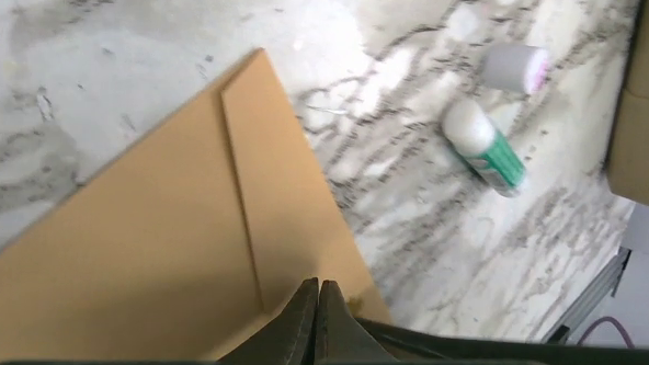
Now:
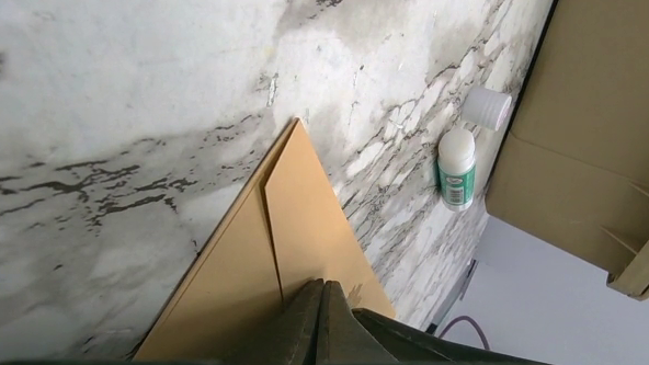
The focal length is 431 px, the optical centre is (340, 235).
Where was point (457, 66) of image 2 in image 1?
[438, 27]
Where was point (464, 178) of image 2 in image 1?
[488, 158]
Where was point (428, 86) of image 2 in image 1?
[377, 58]
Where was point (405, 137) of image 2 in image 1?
[358, 122]
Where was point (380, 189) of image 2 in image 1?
[338, 183]
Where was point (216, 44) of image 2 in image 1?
out of view
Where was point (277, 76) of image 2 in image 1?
[46, 90]
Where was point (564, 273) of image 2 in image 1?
out of view
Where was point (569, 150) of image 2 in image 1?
out of view
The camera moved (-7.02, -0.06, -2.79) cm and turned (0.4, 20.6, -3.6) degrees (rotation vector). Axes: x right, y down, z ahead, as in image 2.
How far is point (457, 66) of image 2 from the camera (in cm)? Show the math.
Match in image 1: (438, 27)
Lens distortion: small
With the camera's turn undone = (438, 27) rotated by (-0.4, -20.6, 3.6) degrees = (294, 37)
Parallax in x = 294 - 457 = -163 px
Pixels from centre = 294 - 340 = -46 px
Depth = (focal length · move right - pixels from centre · move ahead) / parallax = (431 · (-7.02) - (-46) · (-2.79)) / (-163) = (-3025.62 - 128.34) / (-163) = -3153.96 / (-163) = 19.3 cm
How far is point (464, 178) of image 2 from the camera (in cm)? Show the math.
Match in image 1: (488, 158)
Lens distortion: small
With the camera's turn undone = (488, 158) rotated by (-0.4, -20.6, 3.6) degrees = (332, 169)
Parallax in x = 332 - 464 = -132 px
Pixels from centre = 332 - 340 = -8 px
Depth = (focal length · move right - pixels from centre · move ahead) / parallax = (431 · (-7.02) - (-8) · (-2.79)) / (-132) = (-3025.62 - 22.32) / (-132) = -3047.94 / (-132) = 23.1 cm
